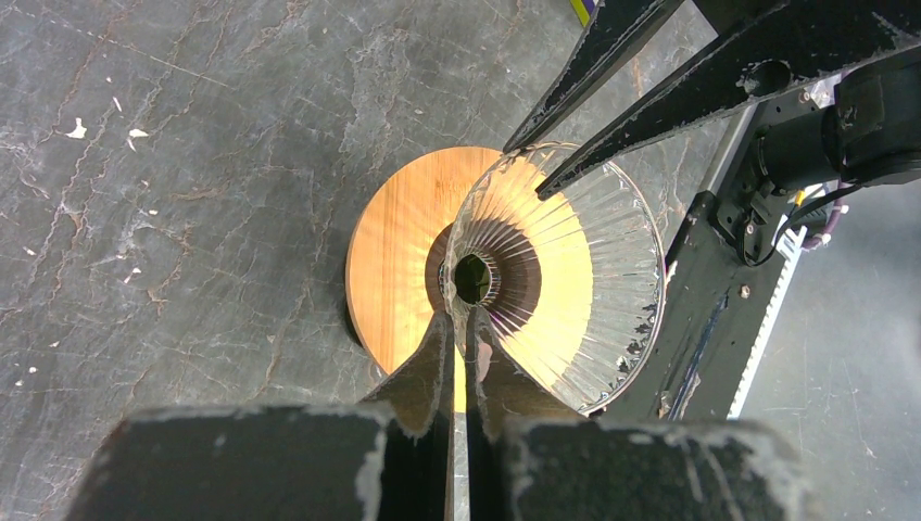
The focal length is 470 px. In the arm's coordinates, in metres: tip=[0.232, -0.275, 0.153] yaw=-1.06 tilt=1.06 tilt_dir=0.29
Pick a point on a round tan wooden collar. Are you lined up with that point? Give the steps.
Round tan wooden collar: pixel (396, 261)
Spot straight below the gripper: (417, 322)
Offset right in the image: about -0.010 m
Offset up in the image: about 0.025 m
Image right, in the arm's axes = (cos(yaw), sin(yaw)) = (cos(-1.06), sin(-1.06)) = (0.489, -0.872)
Image up, in the arm's axes = (-sin(yaw), cos(yaw)) = (0.872, 0.489)
Move = offset right * image right + offset up * image up = -0.010 * (0.489, -0.872) + 0.025 * (0.872, 0.489) = (0.017, 0.021) m
New position = tip + move = (0.232, -0.275) + (0.017, 0.021) = (0.249, -0.254) m
Length of the move = sqrt(0.017^2 + 0.021^2) = 0.027 m
Lined up (within 0.02 m)? 0.027 >= 0.02, so no
